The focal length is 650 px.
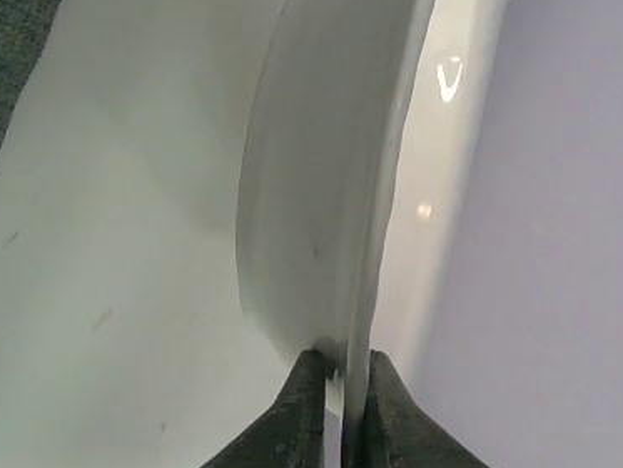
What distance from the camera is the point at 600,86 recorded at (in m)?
0.463

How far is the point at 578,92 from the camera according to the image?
46.6cm

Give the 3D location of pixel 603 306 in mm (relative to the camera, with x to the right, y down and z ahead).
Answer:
(196, 49, 423)

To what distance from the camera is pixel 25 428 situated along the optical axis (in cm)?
18.3

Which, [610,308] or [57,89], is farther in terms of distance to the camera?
[610,308]

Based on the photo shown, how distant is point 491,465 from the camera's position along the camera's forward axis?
1.350 feet

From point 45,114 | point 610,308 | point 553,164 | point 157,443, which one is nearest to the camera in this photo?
point 45,114

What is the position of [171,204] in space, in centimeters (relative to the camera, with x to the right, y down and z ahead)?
(-4.3, -0.9, 20.7)

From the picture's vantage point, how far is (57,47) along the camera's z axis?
153 millimetres

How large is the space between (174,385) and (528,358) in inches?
10.73

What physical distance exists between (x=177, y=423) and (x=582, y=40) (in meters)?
0.397

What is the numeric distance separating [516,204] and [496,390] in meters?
0.132

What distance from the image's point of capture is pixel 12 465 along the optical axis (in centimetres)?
18.4

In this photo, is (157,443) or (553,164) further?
(553,164)

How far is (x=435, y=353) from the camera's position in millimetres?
449

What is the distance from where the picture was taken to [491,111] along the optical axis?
482mm

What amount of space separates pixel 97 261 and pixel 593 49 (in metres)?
0.414

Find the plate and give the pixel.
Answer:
(318, 204)
